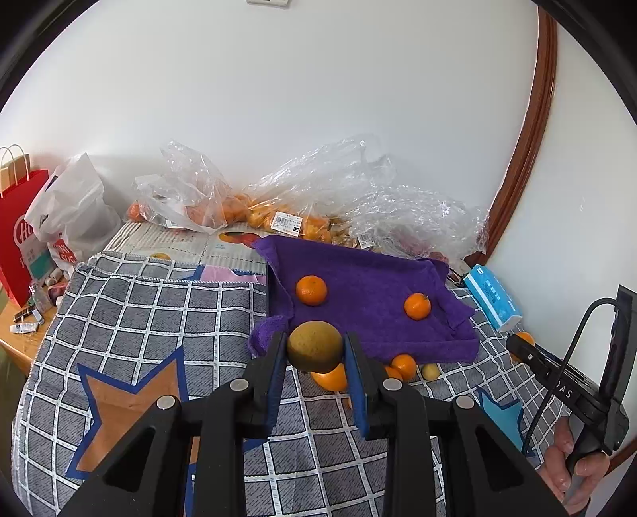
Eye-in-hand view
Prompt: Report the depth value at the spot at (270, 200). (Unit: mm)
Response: 442 millimeters.

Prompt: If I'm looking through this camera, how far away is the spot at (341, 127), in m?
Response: 0.442 meters.

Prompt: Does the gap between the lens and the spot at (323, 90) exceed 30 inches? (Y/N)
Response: N.

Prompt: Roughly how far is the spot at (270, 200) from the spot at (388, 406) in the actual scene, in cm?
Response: 42.9 centimeters.

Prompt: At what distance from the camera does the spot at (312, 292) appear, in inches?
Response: 12.3 inches.

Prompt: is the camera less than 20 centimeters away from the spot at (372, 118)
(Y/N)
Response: N.

